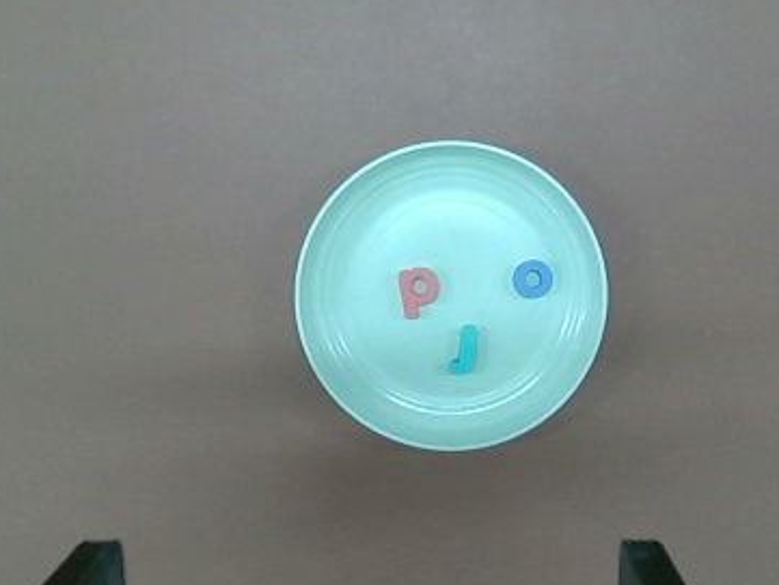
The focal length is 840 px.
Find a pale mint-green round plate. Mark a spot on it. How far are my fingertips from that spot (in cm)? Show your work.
Where the fingertips would meet: pixel (375, 558), depth: about 16.4 cm
Pale mint-green round plate: pixel (452, 234), depth: about 54.3 cm
Ahead = object depth - fingertip depth = 54.3 - 16.4 = 37.9 cm
Right of the fingertips: about 2.6 cm
Down from the fingertips: about -6.8 cm
Distance = sqrt(ahead^2 + right^2 + down^2) = sqrt(37.9^2 + 2.6^2 + (-6.8)^2) = 38.6 cm
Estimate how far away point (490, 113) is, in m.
0.542
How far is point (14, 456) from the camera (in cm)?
55.9
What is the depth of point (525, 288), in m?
0.543
